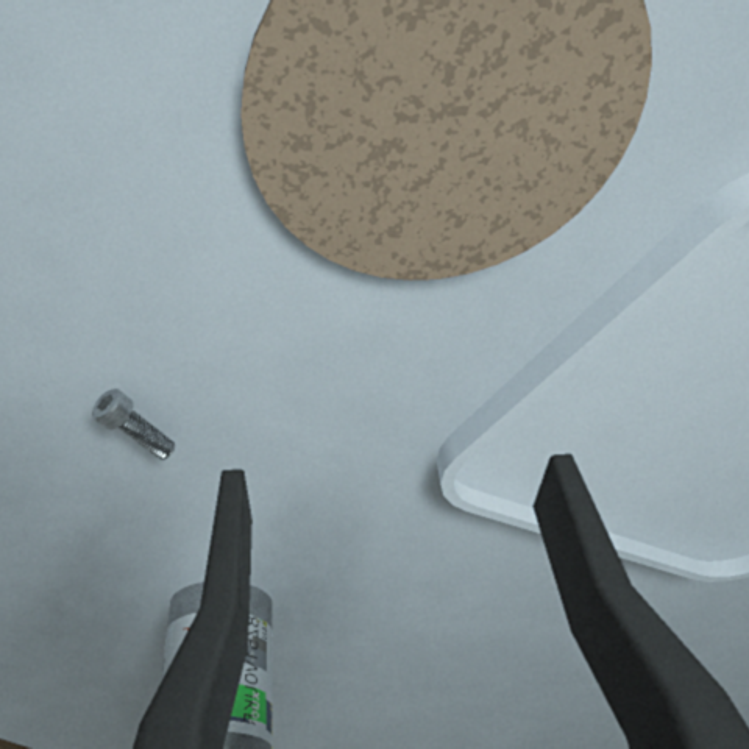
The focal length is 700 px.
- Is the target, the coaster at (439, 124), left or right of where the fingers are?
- Right.
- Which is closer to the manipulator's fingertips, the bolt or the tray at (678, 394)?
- The bolt.
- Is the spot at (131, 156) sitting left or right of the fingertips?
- Left.
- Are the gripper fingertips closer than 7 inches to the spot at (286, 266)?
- Yes.
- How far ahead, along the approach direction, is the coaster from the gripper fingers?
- 3.1 inches.
